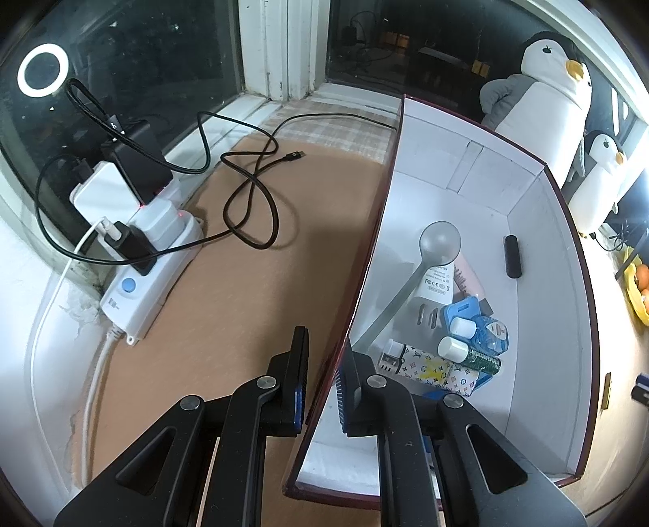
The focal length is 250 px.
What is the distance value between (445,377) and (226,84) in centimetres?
45.7

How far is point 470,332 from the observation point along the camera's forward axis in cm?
15.4

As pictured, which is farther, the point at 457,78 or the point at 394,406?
the point at 457,78

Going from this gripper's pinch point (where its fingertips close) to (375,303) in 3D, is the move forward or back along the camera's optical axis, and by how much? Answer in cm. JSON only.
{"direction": "forward", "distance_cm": 6.7}

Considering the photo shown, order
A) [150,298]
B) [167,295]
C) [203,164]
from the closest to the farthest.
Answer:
1. [150,298]
2. [167,295]
3. [203,164]

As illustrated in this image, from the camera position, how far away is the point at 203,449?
55mm

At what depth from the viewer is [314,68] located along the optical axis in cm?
33.1

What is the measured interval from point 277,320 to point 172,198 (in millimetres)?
145

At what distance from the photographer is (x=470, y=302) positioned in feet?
0.56

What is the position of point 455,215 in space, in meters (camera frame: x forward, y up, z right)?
(0.252, 0.063, 0.157)

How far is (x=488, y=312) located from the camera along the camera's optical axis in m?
0.18

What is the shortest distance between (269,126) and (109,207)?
0.866 ft

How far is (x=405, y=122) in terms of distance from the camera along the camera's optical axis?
0.22m

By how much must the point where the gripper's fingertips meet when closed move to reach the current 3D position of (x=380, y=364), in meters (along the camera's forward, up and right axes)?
(0.038, -0.034, 0.045)

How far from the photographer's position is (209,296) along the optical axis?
7.70 inches

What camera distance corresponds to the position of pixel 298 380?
0.268ft

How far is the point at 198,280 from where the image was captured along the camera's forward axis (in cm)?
20.2

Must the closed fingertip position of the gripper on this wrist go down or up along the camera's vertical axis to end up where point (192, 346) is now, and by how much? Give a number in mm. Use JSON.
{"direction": "down", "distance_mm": 26}

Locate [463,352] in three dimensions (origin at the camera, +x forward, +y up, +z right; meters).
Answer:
(0.149, -0.058, 0.103)

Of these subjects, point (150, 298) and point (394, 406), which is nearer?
point (394, 406)

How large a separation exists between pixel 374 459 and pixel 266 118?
1.451 feet

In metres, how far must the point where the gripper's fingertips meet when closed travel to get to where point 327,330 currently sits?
0.06

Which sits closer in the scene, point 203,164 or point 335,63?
point 203,164

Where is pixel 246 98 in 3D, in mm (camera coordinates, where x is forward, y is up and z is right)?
(330, 284, -121)

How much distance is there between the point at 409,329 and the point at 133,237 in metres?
0.23

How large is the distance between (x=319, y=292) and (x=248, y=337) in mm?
67

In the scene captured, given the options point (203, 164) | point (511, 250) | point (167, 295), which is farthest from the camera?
point (203, 164)
